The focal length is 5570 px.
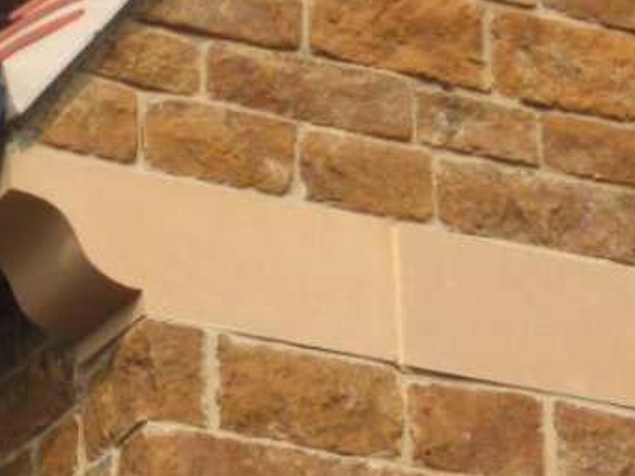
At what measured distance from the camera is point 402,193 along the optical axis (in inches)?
475

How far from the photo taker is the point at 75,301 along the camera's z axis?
11.5m

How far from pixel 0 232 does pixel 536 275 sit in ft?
4.20

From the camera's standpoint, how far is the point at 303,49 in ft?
39.9

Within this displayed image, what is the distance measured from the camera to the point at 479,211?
40.0 feet

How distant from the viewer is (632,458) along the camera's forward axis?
1201 centimetres

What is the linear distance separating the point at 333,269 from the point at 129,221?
50cm

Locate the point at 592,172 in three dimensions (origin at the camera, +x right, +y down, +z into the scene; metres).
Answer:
(0.61, -0.15, 12.44)

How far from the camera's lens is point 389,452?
11600 mm

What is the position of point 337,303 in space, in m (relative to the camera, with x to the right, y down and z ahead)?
(0.04, 0.14, 11.75)

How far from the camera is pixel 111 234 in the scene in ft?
37.8

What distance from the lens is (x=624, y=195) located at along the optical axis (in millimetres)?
12466

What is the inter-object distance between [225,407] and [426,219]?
890 millimetres

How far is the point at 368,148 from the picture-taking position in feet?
39.7

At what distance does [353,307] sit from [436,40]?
0.87m

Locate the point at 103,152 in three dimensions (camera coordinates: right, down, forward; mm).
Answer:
(-446, -179, 11620)

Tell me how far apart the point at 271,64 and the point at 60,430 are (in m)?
0.98

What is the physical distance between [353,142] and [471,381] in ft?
1.97
